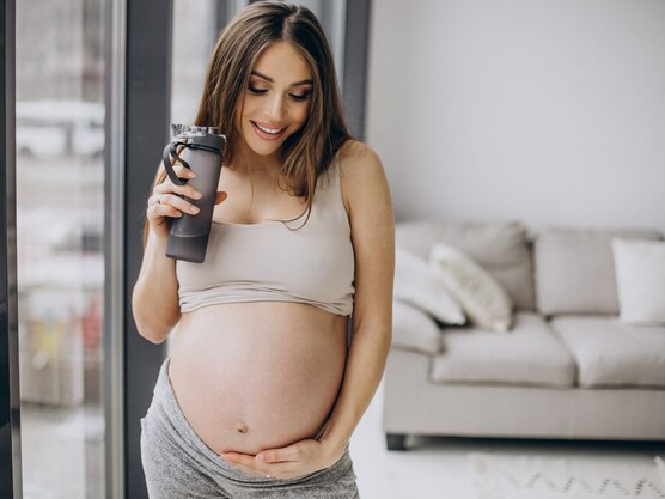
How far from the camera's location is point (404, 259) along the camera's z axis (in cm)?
334

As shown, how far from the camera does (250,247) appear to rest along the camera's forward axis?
115 centimetres

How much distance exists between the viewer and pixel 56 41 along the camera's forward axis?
4.74 feet

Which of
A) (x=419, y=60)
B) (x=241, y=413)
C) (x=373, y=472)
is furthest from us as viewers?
(x=419, y=60)

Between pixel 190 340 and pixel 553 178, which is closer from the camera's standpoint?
pixel 190 340

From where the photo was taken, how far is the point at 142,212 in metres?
1.77

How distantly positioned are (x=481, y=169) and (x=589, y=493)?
206 centimetres

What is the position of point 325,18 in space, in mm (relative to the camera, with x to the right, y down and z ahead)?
(-34, -1207, 4102)

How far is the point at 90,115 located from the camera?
1.65 meters

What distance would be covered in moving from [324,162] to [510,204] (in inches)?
130

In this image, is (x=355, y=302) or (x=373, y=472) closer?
(x=355, y=302)

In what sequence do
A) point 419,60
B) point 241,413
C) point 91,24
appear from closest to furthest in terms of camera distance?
1. point 241,413
2. point 91,24
3. point 419,60

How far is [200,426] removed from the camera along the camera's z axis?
3.87 feet

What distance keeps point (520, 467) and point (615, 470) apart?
357mm

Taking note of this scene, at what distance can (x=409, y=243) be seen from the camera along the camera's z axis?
3831 millimetres

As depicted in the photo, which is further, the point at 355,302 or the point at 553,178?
the point at 553,178

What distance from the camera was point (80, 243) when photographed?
166cm

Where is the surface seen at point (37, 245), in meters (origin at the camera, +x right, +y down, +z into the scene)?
(-0.53, -0.01, 1.42)

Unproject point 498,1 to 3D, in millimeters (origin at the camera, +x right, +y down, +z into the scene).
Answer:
(893, -1335, 4224)

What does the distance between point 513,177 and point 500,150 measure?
0.17m

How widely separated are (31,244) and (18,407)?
0.42m

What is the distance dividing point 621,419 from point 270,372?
231 centimetres

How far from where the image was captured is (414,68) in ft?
14.2
